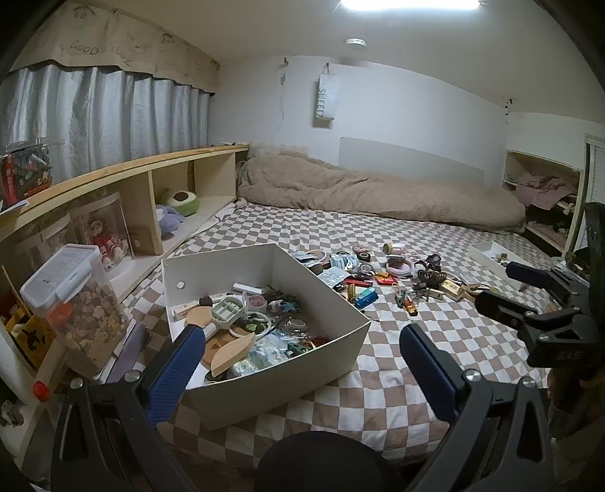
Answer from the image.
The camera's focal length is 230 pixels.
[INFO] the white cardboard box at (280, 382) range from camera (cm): 25.7
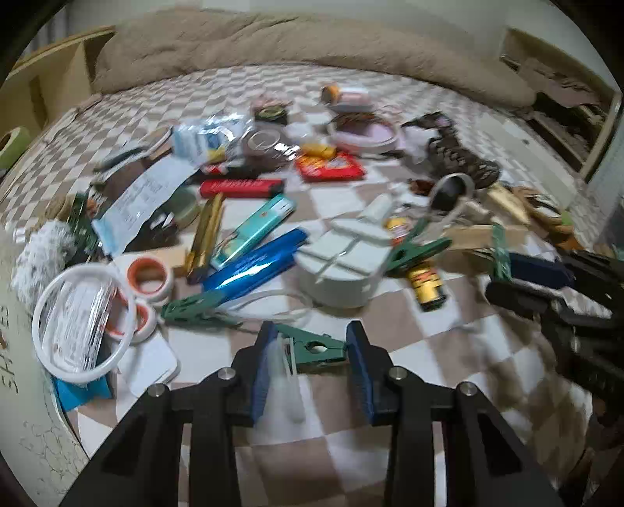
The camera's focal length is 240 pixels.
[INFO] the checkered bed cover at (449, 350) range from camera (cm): 13.1
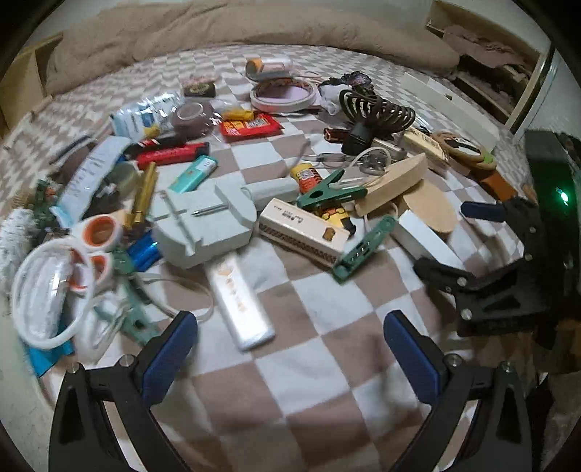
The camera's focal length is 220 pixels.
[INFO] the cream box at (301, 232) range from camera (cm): 13.2
